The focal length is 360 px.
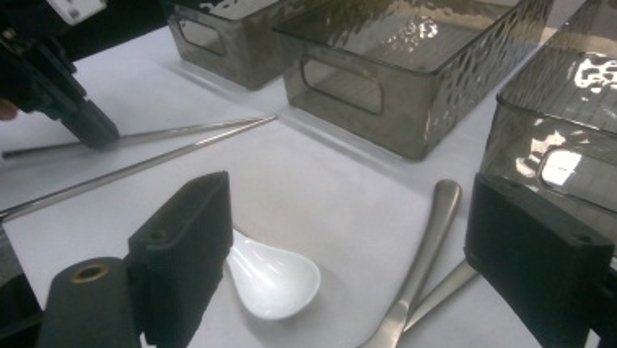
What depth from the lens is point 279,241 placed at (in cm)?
23.5

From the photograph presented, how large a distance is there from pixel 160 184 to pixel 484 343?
249mm

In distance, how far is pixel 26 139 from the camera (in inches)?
14.18

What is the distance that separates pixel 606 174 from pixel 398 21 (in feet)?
0.955

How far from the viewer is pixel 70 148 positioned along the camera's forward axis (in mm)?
340

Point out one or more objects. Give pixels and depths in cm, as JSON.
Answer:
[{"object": "knife handle", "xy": [430, 238], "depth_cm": 21.8}, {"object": "white ceramic spoon", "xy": [271, 280], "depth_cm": 21.5}]

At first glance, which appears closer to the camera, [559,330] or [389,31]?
[559,330]

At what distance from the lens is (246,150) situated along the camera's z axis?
12.15 inches

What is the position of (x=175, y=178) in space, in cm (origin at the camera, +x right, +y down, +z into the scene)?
(-10.9, 0.3, 29.3)

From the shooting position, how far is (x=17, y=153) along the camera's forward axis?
1.122 ft

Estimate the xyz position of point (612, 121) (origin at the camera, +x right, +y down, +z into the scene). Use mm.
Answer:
(249, -43, 280)

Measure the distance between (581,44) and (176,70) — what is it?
436mm

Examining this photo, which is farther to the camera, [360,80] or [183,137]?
[183,137]

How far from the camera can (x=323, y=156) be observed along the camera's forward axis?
291 millimetres

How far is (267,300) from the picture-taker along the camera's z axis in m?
0.206

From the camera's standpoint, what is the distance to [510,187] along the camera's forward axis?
8.6 cm

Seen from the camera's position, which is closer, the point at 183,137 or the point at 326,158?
the point at 326,158

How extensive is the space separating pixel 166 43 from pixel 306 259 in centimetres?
41.7
